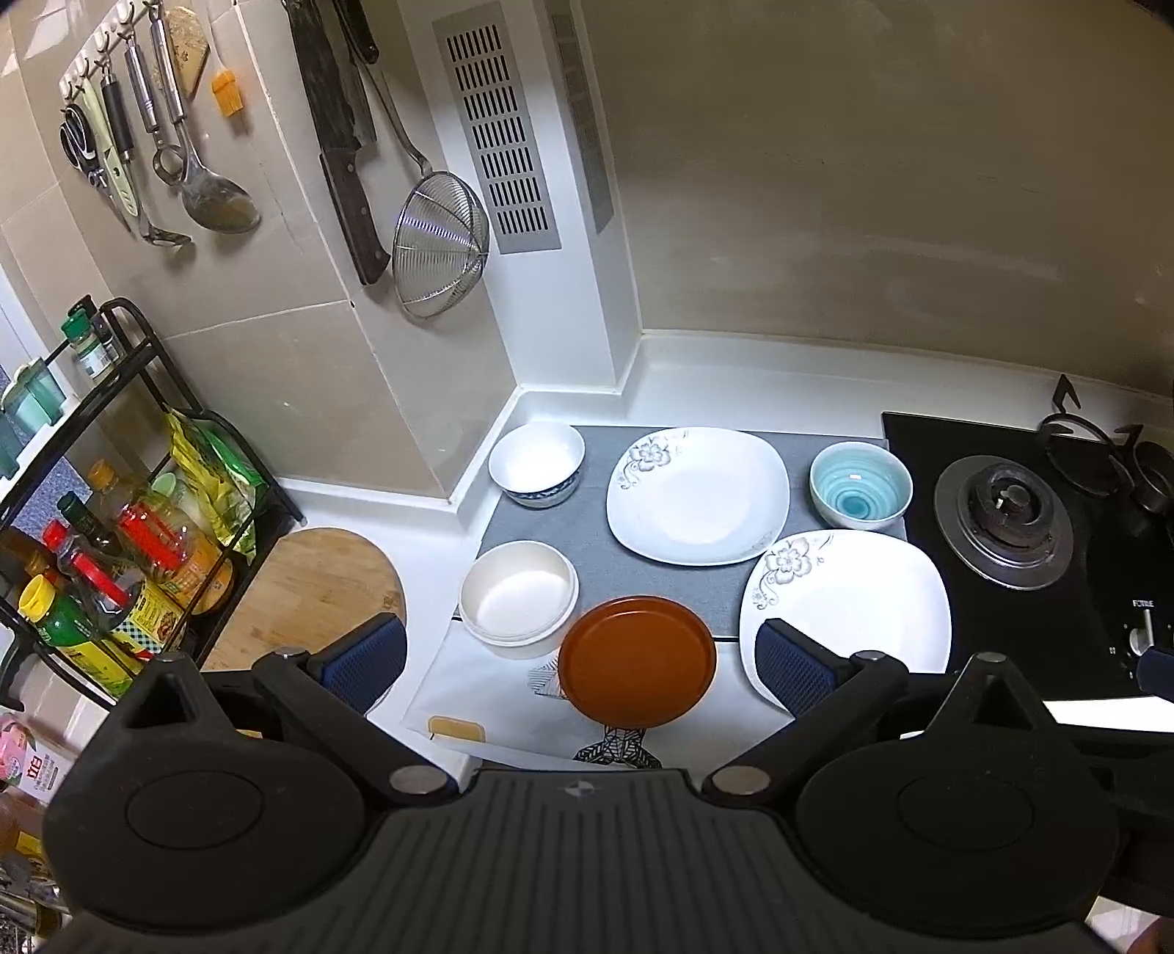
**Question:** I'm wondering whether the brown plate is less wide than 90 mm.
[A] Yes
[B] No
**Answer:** B

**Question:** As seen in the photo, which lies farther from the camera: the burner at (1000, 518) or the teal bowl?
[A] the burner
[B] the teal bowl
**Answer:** B

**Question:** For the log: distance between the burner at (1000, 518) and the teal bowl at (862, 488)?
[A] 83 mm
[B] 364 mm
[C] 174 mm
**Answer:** C

